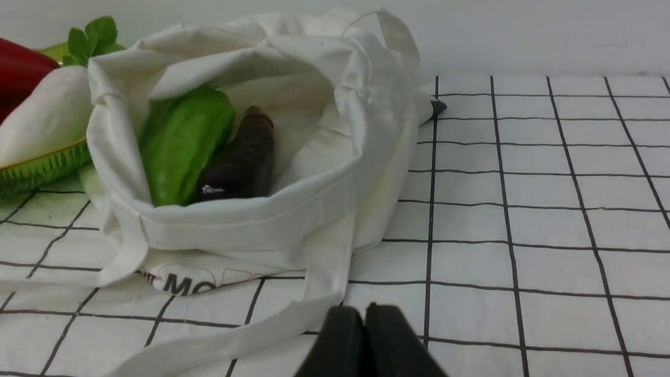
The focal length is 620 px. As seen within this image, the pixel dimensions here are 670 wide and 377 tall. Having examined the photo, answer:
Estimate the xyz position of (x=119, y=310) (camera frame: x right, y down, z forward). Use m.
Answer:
(-0.111, 0.063, 0.321)

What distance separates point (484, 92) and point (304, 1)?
17.1 cm

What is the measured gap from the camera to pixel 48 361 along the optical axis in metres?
0.293

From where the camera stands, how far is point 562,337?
29.8 cm

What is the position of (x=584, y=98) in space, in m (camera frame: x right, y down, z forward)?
(0.198, -0.072, 0.495)

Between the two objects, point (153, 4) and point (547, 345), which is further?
point (153, 4)

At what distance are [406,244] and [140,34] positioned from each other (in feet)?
1.166

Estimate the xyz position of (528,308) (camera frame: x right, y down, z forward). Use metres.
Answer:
(0.097, 0.061, 0.314)

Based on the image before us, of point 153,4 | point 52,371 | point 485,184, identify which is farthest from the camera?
point 153,4

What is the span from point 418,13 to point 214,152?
0.244 metres

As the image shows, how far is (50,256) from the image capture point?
1.156 ft

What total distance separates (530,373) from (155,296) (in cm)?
19.1

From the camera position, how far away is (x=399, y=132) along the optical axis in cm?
36.1

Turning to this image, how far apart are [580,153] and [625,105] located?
0.301 feet

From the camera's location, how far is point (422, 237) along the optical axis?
1.177 feet

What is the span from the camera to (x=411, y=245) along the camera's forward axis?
1.162 ft

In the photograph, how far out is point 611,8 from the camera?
510 mm

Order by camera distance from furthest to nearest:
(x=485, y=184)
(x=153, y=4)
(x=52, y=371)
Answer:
(x=153, y=4)
(x=485, y=184)
(x=52, y=371)

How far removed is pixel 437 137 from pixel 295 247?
166mm

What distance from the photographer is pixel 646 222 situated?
36.8 cm

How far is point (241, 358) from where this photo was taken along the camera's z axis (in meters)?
0.294

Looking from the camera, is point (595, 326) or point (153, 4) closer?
point (595, 326)

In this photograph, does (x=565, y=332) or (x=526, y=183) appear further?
(x=526, y=183)
